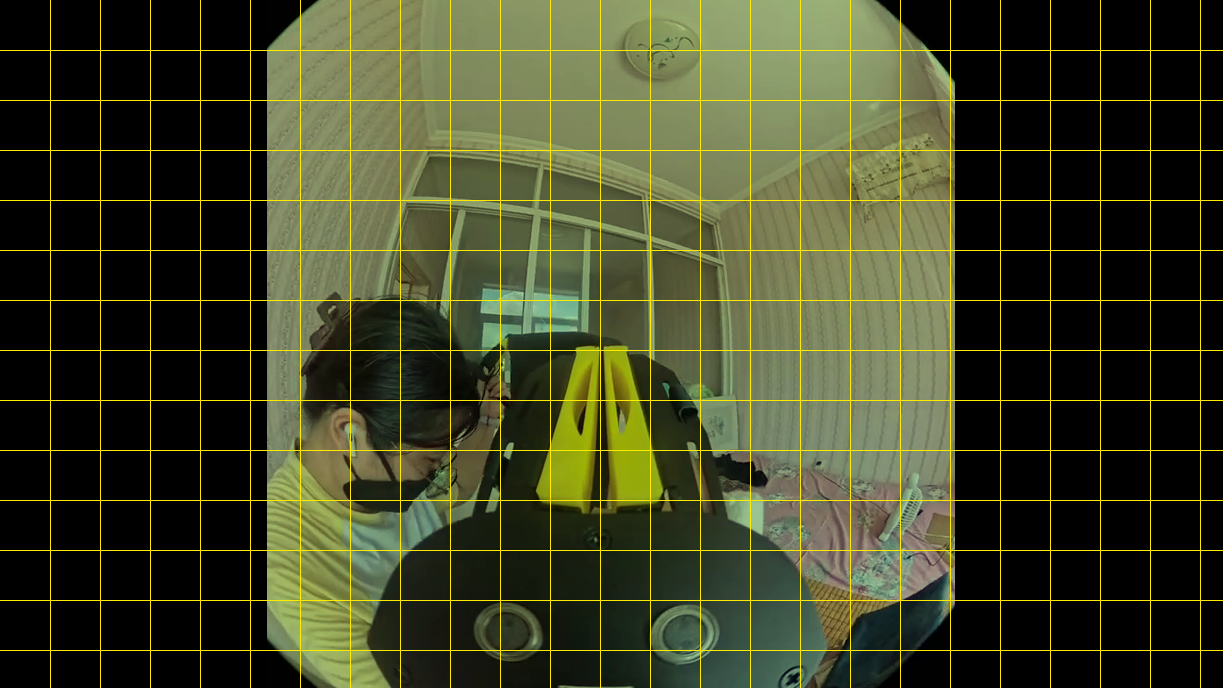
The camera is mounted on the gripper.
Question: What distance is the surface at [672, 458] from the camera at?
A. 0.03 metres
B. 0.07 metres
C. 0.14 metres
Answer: B.

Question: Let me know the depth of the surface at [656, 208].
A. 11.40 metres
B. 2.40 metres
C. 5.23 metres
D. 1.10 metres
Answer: B.

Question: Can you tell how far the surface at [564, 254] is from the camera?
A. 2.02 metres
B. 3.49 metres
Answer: A.

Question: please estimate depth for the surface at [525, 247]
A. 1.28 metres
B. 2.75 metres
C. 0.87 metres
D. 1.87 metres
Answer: D.

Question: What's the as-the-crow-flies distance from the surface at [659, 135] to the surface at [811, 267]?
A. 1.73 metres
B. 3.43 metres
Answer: A.

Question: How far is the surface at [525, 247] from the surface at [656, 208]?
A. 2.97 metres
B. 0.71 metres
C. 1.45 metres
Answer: C.

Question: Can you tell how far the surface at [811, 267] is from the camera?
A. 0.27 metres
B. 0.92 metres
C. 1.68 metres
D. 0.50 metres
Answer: C.

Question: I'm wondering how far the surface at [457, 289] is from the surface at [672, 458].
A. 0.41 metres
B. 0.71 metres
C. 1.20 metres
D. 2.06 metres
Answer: D.

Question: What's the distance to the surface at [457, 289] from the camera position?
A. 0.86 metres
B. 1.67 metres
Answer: B.

